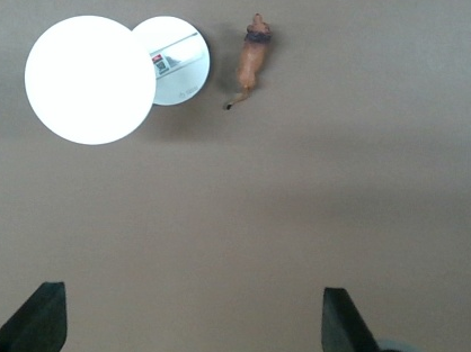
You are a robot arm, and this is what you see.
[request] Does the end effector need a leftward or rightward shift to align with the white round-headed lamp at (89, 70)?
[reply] Left.
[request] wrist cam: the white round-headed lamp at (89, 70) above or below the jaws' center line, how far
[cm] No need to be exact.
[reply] Up: 11 cm.
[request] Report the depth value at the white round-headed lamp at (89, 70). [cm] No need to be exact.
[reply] 40 cm.
